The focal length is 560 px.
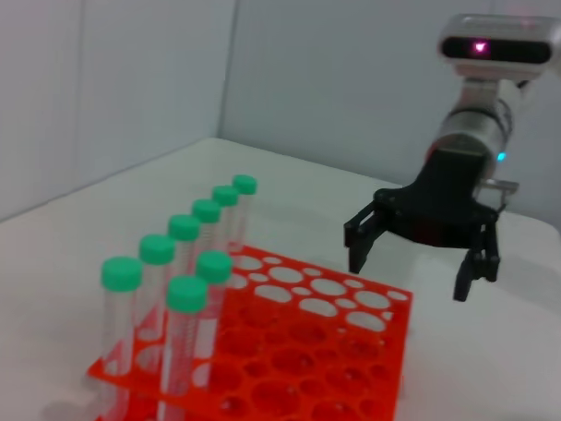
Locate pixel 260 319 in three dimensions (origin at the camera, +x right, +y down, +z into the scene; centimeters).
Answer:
(-1.4, 7.7, 39.4)

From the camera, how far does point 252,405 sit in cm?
31.5

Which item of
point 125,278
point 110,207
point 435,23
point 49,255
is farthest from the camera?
point 435,23

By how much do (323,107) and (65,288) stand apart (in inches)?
21.86

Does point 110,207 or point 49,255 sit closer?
point 49,255

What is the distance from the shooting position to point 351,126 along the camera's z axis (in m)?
0.909

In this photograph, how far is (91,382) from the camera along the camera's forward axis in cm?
38.0

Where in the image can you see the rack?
[313, 347]

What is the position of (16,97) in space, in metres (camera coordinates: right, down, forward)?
(-0.244, -0.104, 0.523)

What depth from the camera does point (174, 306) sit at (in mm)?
285

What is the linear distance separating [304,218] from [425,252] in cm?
15.4

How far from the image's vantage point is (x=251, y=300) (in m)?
0.413

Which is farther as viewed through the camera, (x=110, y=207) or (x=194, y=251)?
(x=110, y=207)

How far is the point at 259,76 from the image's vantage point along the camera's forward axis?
0.927 m

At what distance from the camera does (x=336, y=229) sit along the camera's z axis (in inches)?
27.47

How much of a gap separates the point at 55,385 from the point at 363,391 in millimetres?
200

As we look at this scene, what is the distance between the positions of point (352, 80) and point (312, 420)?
2.151 feet

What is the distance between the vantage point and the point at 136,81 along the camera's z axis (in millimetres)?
701
